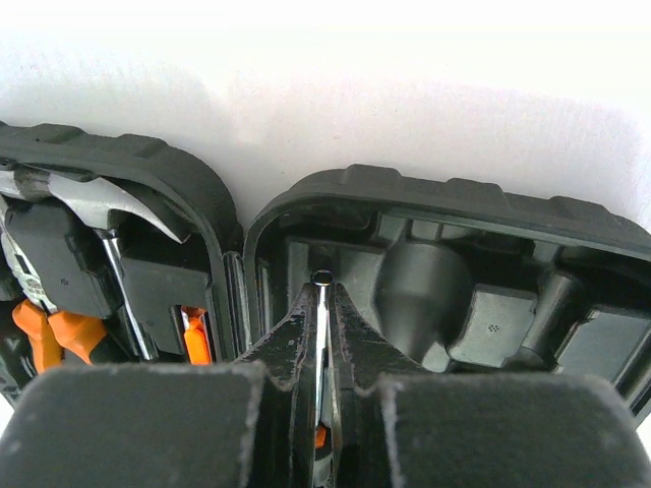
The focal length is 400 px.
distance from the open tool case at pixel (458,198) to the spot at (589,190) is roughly 4.8 cm
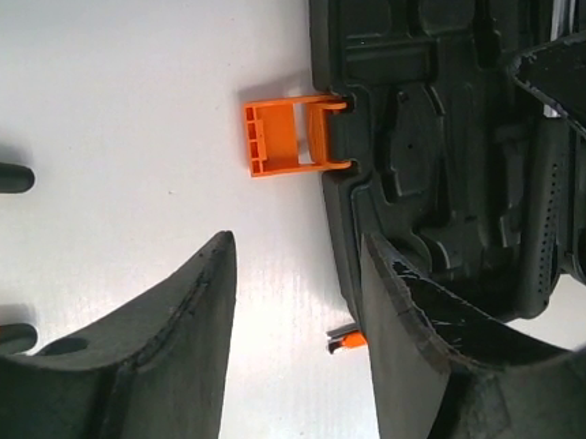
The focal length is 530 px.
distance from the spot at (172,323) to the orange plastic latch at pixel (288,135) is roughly 18.6 cm
